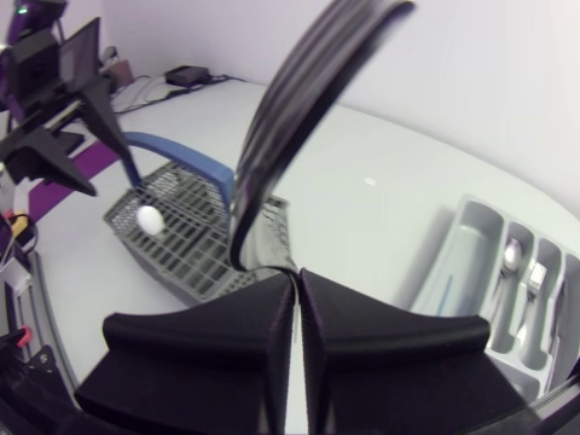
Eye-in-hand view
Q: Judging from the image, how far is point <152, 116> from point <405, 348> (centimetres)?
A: 101.7
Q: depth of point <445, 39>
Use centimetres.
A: 44.6
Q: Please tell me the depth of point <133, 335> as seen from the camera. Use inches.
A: 1.5
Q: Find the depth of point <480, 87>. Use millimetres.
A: 460
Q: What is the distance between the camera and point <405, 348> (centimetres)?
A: 3.8
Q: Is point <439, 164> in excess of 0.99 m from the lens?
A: no
